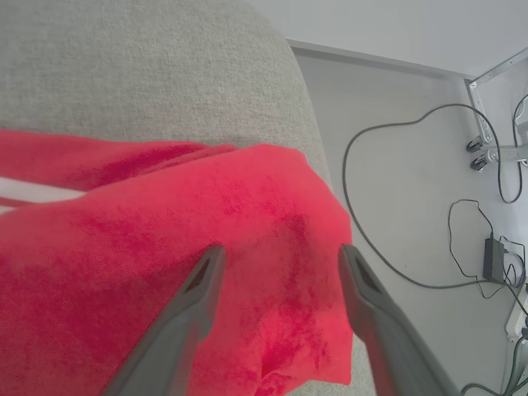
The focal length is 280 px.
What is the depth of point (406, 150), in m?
0.65
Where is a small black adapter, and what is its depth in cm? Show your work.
Position in the image: (494, 274)
Opposite edges: (493, 238), (493, 281)
Apparent span = 281 − 238 = 43 px
True span ≈ 10.8 cm
Distance from the camera = focal length × true span / apparent span = 280 × 10.8 / 43 = 70.3 cm
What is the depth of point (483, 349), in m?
0.63
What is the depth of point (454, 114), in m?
0.75
